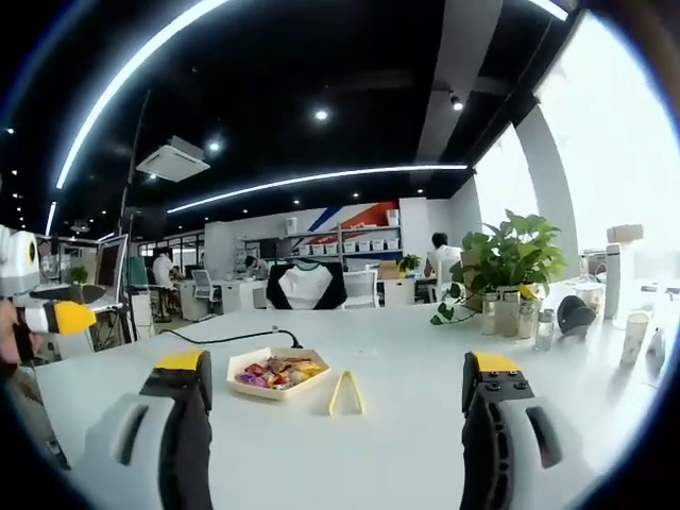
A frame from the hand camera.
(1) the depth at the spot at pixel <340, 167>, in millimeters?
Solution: I'd estimate 3998 mm.
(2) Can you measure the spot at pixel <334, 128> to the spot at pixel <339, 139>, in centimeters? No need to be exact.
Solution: It's about 32 cm.
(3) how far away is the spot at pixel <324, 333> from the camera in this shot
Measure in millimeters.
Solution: 710 mm.
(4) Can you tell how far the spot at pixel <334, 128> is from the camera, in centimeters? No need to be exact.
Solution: It's about 279 cm away.
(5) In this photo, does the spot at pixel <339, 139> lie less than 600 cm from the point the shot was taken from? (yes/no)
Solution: Yes.
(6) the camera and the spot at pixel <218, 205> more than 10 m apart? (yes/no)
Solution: No.
